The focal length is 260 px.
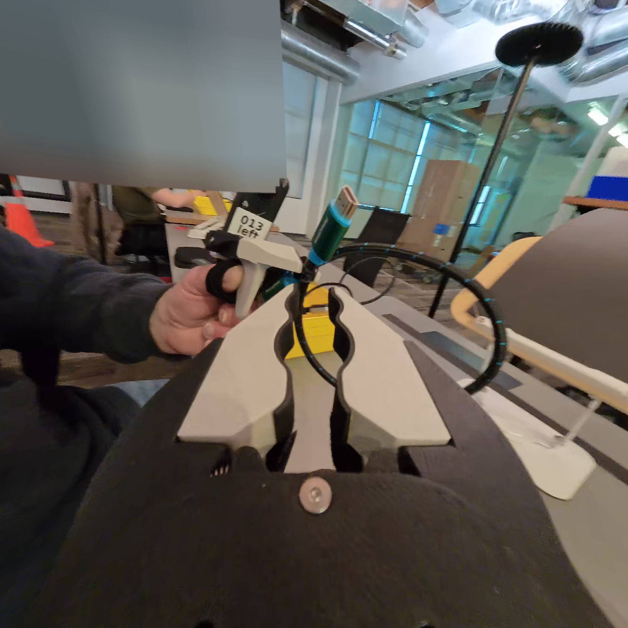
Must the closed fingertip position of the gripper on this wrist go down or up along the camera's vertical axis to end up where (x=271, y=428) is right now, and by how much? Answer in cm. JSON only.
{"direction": "down", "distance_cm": 4.5}

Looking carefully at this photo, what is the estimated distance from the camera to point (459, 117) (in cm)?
477.4

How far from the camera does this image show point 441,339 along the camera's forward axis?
775mm

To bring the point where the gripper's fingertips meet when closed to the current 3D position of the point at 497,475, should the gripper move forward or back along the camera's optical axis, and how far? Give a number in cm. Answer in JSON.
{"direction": "back", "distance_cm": 9.6}

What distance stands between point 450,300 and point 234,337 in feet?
12.534

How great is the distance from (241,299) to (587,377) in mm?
444

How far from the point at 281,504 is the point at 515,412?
0.636 m

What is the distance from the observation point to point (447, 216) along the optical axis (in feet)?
11.896

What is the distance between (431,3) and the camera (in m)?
3.089

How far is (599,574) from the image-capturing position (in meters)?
0.293

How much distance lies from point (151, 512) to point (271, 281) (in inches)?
6.19

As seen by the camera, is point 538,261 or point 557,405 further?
point 557,405

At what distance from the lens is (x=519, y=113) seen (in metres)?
3.844

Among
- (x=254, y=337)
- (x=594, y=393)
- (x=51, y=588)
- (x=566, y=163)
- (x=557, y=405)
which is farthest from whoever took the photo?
(x=566, y=163)

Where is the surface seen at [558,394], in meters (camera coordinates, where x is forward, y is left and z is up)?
(0.611, -0.566, -0.186)

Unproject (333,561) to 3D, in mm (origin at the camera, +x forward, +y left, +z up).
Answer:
(42, -3, -39)

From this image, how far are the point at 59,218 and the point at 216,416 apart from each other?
4733 millimetres

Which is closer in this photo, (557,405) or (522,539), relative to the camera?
(522,539)

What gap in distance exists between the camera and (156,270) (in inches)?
93.91

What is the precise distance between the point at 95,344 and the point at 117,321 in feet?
0.185

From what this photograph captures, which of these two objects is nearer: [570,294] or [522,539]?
[522,539]

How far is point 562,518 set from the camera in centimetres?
34.5

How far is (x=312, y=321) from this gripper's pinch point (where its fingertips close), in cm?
38.3

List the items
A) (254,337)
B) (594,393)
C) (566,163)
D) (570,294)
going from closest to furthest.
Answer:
(254,337), (594,393), (570,294), (566,163)

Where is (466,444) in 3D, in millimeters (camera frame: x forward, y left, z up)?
(62, -36, -31)

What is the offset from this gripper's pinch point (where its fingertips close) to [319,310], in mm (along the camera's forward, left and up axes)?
(409, -12, -8)

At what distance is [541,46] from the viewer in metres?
1.390
